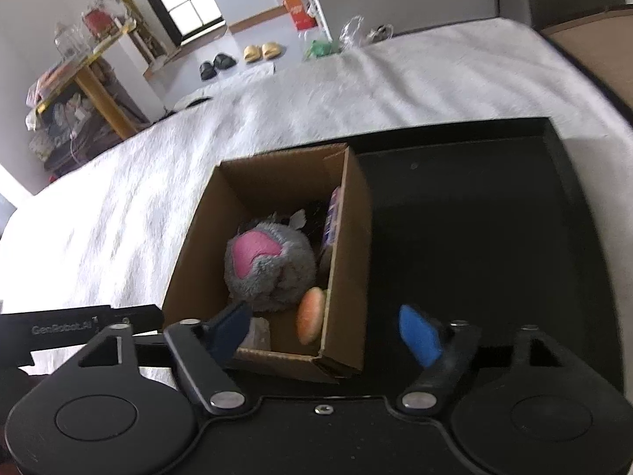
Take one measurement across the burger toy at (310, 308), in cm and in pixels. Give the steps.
Real span ≈ 4.6 cm
Edge pixels: (307, 344), (313, 287)
Span in the image = √((313 - 307)² + (344 - 287)²) = 57 px
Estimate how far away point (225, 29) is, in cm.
241.7
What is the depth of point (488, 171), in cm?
33.3
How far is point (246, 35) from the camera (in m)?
2.102
